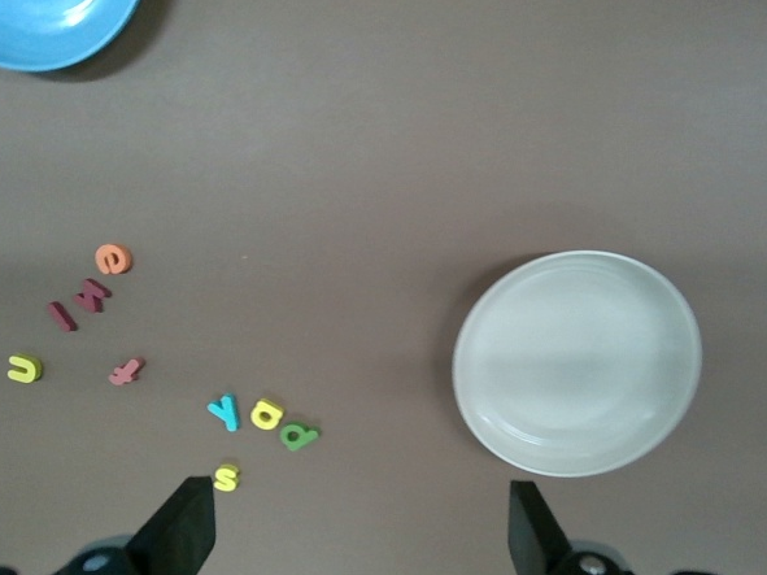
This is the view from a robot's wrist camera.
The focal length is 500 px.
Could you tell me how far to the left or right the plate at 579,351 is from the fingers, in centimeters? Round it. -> 17 cm right
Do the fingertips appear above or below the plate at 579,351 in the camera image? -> below
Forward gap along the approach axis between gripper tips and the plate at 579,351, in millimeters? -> ~261 mm
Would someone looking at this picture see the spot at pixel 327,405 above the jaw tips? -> yes
